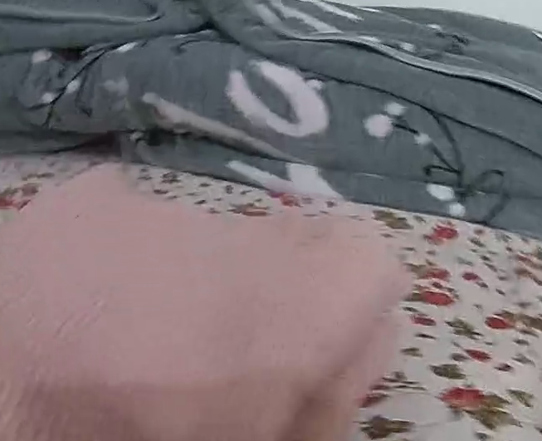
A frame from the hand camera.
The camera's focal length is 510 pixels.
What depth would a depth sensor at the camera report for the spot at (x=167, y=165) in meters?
roughly 0.492 m

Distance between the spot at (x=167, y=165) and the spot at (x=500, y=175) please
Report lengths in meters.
roughly 0.309 m

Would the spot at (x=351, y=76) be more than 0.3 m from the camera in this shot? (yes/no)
yes

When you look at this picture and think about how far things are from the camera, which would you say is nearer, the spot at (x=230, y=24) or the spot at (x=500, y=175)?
the spot at (x=500, y=175)

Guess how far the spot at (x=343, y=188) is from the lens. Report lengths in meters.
roughly 0.449 m

